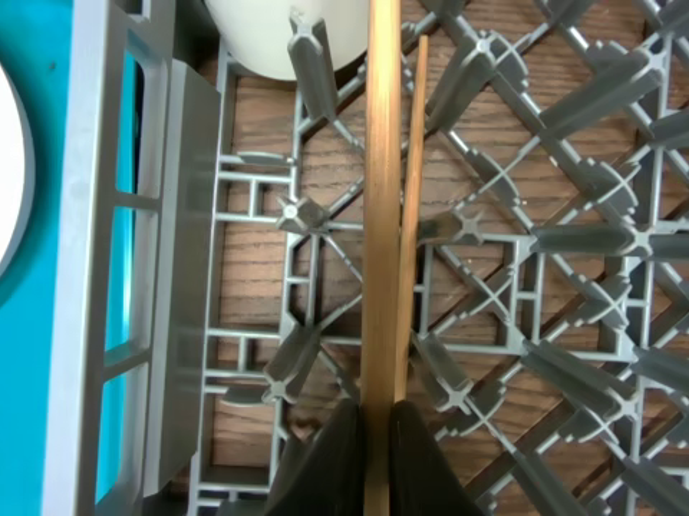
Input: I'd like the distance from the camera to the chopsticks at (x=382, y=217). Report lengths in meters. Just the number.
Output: 0.095
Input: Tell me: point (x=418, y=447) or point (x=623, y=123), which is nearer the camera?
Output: point (x=418, y=447)
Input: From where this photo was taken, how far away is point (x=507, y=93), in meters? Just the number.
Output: 0.213
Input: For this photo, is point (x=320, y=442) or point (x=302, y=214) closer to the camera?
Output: point (x=320, y=442)
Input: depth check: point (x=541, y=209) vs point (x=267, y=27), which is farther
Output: point (x=541, y=209)
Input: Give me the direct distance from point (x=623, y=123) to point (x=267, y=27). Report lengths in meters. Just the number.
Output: 0.173
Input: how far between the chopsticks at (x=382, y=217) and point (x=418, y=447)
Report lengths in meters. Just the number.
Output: 0.044
